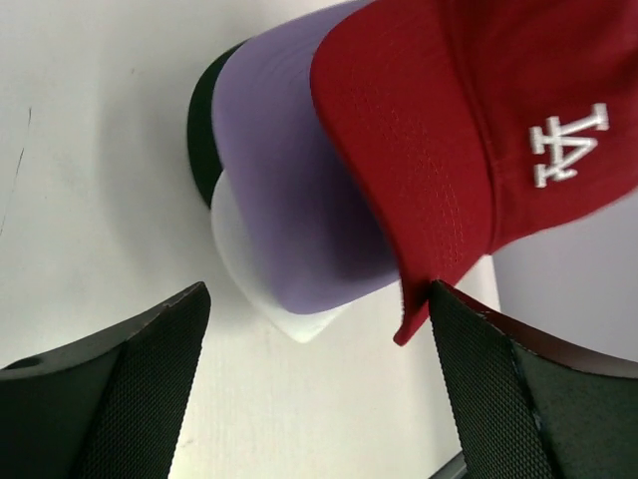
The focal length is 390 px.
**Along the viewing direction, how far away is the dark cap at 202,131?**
Its depth is about 286mm.

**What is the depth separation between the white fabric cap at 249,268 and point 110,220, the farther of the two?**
Roughly 33mm.

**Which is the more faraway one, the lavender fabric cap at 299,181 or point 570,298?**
The farther one is point 570,298.

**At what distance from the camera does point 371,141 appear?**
Roughly 151mm.

